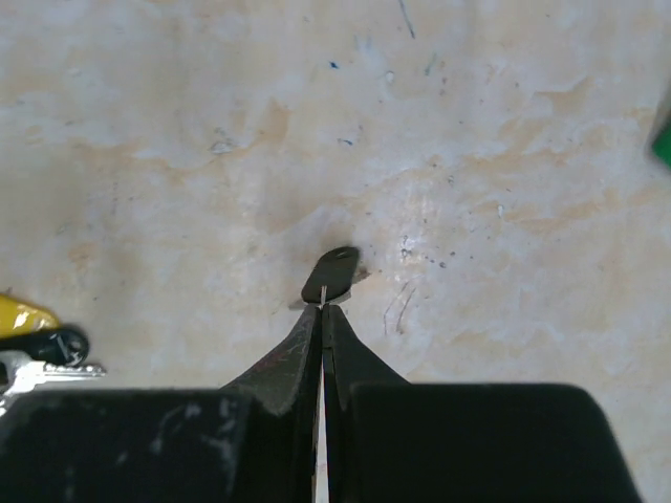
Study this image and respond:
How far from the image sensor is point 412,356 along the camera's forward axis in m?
0.220

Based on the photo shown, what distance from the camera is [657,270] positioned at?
0.218 m

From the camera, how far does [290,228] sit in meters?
0.201

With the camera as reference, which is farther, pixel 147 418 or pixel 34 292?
pixel 34 292

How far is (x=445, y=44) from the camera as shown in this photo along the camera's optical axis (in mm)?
186

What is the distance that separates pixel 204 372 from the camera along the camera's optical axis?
21.5cm

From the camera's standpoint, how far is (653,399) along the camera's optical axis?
9.28 inches

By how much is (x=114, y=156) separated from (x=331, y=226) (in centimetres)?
10.6

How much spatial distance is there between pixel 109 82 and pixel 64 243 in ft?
0.259

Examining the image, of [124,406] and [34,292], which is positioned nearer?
[124,406]

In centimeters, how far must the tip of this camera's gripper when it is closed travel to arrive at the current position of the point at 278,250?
6.3

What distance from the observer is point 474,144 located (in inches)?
7.75

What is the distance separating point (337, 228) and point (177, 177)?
3.11 inches

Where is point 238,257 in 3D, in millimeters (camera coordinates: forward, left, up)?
(202, 48, -1)

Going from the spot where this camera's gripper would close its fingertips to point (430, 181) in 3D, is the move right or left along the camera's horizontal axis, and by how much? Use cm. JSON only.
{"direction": "right", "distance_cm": 5.0}

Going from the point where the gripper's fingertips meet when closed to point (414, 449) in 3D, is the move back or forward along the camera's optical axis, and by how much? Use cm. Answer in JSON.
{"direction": "back", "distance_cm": 11.8}

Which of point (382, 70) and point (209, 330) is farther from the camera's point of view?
point (209, 330)

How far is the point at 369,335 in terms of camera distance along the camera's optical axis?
0.709 ft

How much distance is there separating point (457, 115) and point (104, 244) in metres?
0.180

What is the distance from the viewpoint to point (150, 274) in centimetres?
20.2

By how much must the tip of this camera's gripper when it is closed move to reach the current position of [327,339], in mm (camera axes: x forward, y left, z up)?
(-43, -2, -1)

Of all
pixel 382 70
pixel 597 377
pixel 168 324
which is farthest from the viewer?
pixel 597 377

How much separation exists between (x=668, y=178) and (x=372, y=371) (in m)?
0.212

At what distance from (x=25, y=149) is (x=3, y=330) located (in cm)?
8.9

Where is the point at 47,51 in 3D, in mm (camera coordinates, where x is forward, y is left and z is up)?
(177, 125, 88)

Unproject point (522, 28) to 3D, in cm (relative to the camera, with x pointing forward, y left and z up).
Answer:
(18.6, -8.6, 10.4)

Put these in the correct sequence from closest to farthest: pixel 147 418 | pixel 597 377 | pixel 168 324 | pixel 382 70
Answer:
pixel 147 418, pixel 382 70, pixel 168 324, pixel 597 377
